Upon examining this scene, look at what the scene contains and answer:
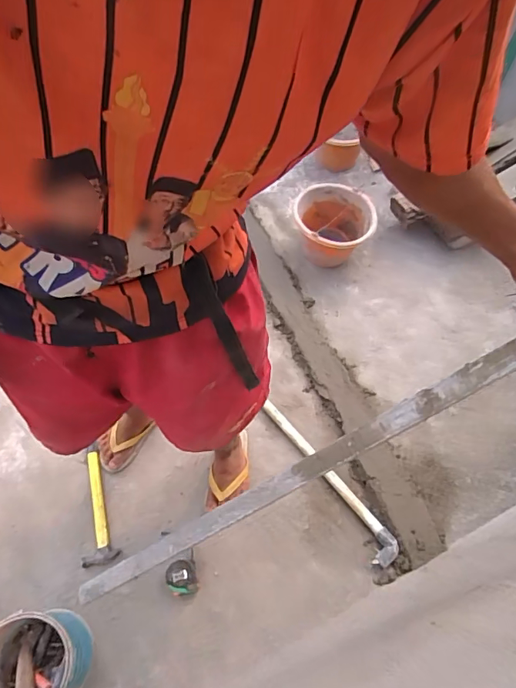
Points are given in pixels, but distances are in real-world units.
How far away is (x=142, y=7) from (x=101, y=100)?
0.062 meters

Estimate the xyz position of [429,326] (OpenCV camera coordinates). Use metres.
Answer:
(0.539, -0.055, 1.473)

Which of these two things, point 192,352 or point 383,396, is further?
point 383,396

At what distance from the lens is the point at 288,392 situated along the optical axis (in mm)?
1367

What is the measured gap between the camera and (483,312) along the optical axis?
1460mm

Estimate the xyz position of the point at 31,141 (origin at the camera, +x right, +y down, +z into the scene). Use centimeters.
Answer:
(-11.0, -9.8, 22.7)

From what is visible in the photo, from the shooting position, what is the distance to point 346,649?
0.803m

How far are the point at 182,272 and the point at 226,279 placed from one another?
0.058 m

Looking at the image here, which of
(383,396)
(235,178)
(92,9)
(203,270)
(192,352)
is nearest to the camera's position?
(92,9)

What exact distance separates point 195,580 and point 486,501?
0.754m

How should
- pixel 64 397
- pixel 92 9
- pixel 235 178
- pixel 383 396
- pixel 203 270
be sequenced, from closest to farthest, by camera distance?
pixel 92 9
pixel 235 178
pixel 203 270
pixel 64 397
pixel 383 396

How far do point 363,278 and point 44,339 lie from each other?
4.035 ft

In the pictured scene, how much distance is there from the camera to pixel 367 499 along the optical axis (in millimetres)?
1194

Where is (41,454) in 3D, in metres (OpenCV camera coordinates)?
(-0.578, 0.295, 1.248)

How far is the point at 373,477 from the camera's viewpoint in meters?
1.214

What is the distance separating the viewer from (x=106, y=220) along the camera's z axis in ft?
0.960

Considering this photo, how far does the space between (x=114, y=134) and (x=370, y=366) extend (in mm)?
1235

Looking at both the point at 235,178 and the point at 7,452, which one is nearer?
the point at 235,178

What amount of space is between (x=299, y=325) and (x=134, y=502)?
0.684m

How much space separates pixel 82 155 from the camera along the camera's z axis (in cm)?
24.9

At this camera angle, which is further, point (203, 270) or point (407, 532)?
point (407, 532)

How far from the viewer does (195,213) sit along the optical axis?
0.330 metres

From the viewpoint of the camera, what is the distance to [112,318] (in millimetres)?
483
